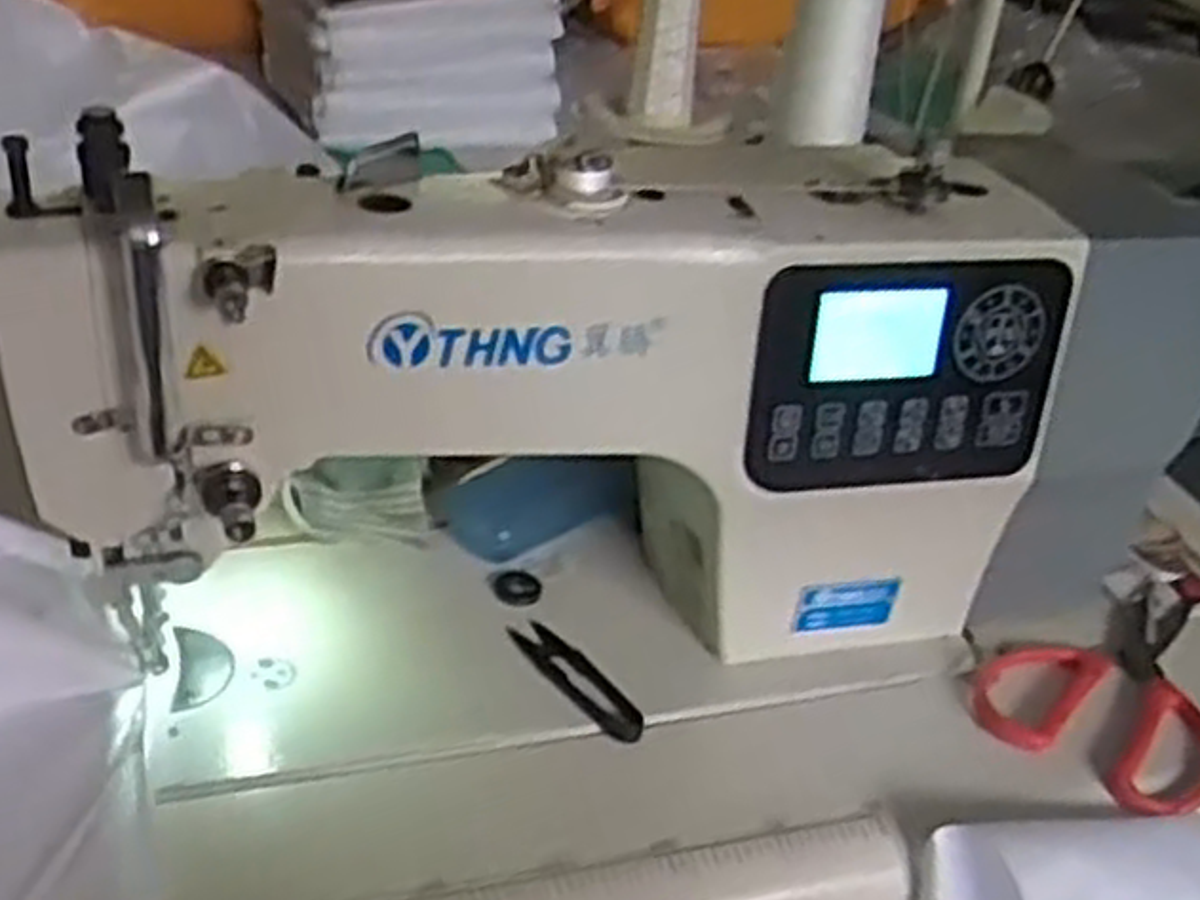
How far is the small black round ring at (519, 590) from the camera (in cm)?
73.7
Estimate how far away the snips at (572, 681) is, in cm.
68.2
